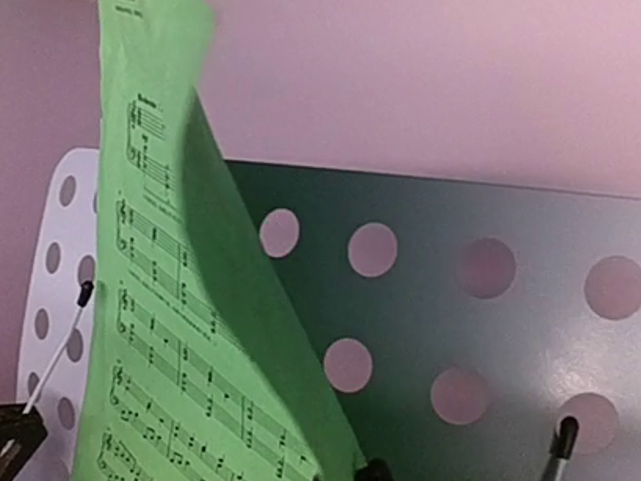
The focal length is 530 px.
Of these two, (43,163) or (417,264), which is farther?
(43,163)

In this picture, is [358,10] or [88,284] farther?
[358,10]

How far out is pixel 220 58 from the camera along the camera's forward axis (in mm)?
715

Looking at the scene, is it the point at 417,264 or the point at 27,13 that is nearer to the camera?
the point at 417,264

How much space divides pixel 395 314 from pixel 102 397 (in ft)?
0.506

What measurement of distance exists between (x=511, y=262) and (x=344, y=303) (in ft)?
0.204

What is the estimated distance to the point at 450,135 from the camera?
0.584 m

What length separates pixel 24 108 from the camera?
2.193 feet

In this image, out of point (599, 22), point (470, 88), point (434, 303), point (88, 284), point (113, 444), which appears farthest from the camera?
point (470, 88)

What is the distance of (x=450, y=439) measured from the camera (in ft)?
0.541

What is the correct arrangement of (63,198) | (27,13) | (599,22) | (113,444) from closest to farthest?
(113,444) < (63,198) < (599,22) < (27,13)

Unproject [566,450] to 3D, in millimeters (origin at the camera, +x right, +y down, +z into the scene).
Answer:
(75, 66, 144)

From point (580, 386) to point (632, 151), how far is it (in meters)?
0.450

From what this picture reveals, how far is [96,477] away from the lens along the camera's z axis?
24.6 cm

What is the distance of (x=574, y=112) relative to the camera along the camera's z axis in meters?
0.514

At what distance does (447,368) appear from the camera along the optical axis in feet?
0.556

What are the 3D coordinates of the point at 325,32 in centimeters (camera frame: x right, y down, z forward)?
(0.4, -25.9, 62.9)

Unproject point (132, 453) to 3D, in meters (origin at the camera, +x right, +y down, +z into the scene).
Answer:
(-0.088, 0.101, 0.227)

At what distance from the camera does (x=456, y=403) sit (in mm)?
166

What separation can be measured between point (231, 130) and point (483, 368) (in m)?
0.621

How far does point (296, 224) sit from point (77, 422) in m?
0.175

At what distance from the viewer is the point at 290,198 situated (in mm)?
212

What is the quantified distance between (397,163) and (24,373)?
462mm
